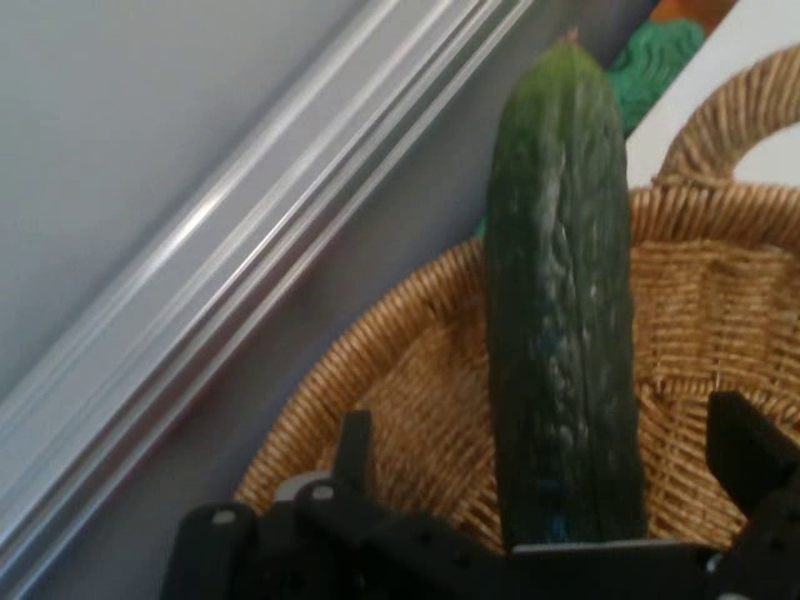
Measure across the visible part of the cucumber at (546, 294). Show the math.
True span ≈ 3.5 cm
Endpoints: (488, 298), (629, 290)
Apparent span = sqrt((629 - 488)^2 + (298 - 290)^2) = 141 px
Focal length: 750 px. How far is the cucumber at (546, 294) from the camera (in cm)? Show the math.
Depth = focal length * true span / apparent span = 750 * 3.5 / 141 = 18.6 cm
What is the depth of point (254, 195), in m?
0.436
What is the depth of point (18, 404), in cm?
42.9
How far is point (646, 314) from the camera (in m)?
0.255
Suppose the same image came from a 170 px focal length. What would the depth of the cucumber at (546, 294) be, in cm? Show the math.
Depth = focal length * true span / apparent span = 170 * 3.5 / 141 = 4.2 cm
